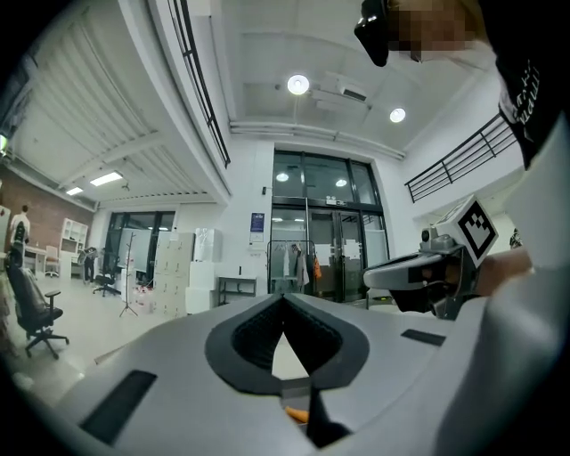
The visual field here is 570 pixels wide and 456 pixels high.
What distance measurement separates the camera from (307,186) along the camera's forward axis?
370.3cm

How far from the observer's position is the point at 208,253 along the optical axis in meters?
2.387

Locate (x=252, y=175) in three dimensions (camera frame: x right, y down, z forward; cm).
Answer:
(-74.2, -139.4, 326.7)

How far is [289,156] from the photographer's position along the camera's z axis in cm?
391.1

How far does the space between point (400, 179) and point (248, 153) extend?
5207mm

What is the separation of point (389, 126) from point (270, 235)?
529.3cm

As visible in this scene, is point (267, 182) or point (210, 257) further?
point (267, 182)

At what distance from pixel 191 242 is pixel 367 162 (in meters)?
5.777

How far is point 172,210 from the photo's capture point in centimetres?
306.4

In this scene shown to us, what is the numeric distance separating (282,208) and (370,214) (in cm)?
271.0

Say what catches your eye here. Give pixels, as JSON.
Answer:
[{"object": "orange handle", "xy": [297, 413]}]

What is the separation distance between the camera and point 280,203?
335.8 centimetres

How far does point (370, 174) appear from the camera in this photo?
406.5 cm

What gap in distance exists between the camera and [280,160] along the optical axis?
3.827m

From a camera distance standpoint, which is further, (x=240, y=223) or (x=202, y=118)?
(x=240, y=223)

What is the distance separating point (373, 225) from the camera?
3.607m

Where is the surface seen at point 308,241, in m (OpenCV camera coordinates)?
(0.649, 0.299, 3.187)

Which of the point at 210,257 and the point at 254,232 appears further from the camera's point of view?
the point at 254,232
